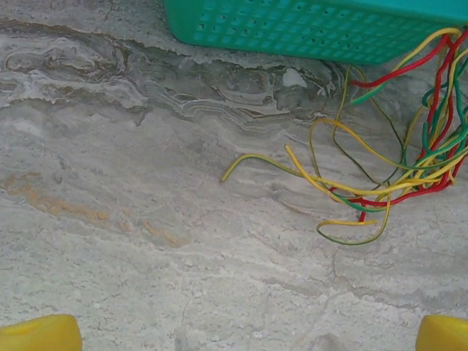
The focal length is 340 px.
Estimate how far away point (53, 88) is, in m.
0.225
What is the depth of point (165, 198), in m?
0.230
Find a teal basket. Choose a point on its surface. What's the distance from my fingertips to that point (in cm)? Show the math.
Where the fingertips would meet: pixel (247, 334), depth: about 9.3 cm
Teal basket: pixel (360, 32), depth: about 23.9 cm
Forward = object depth - fingertip depth = 23.9 - 9.3 = 14.6 cm
Right of the fingertips: about 8.3 cm
Down from the fingertips: about -16.0 cm
Straight-line distance = sqrt(forward^2 + right^2 + down^2) = sqrt(14.6^2 + 8.3^2 + (-16.0)^2) = 23.2 cm
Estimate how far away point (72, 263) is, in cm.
20.5
